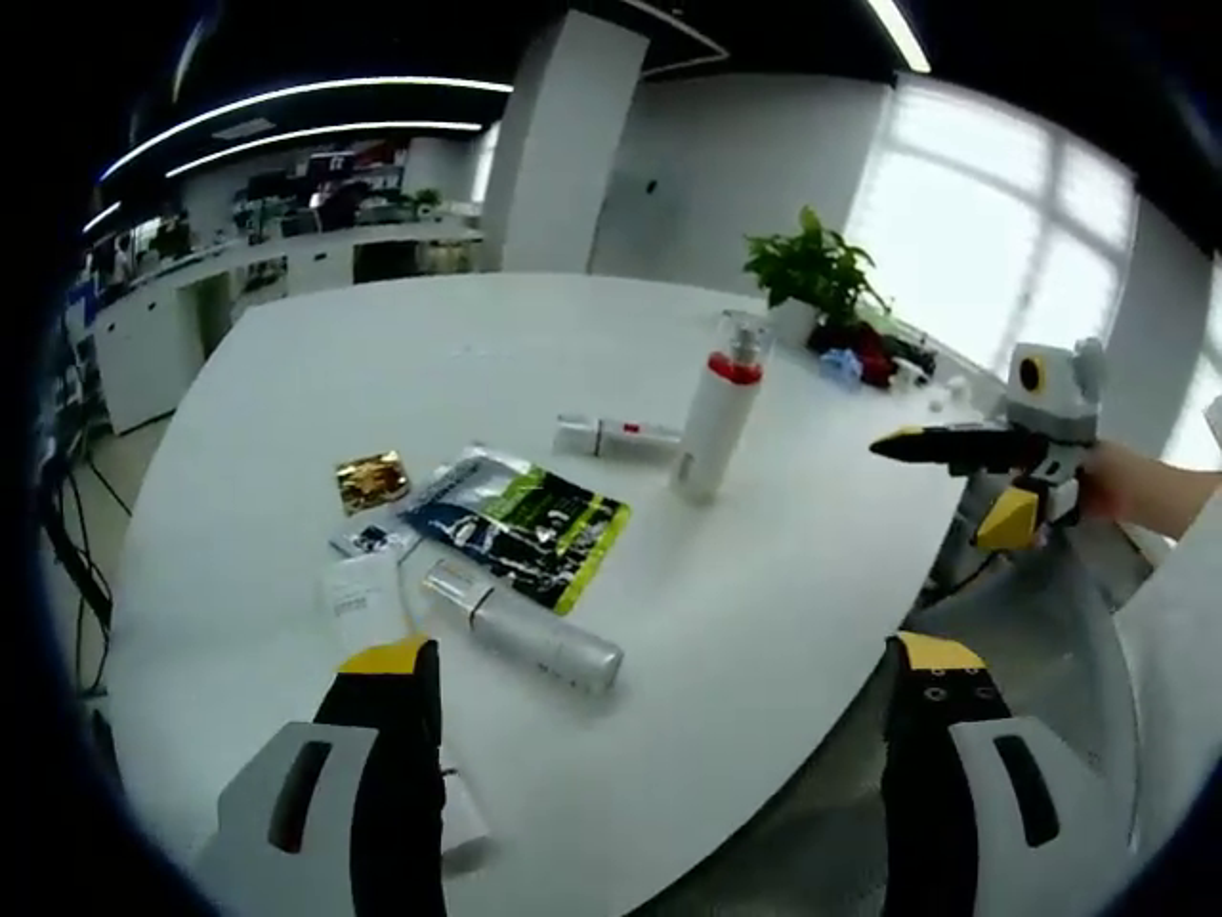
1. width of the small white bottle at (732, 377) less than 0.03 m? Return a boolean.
False
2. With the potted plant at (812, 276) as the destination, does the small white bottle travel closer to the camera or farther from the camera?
Farther
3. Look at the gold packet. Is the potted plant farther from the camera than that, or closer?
Farther
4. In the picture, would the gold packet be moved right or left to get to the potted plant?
Right
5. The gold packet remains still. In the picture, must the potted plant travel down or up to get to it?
Down
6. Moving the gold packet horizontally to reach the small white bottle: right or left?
Right
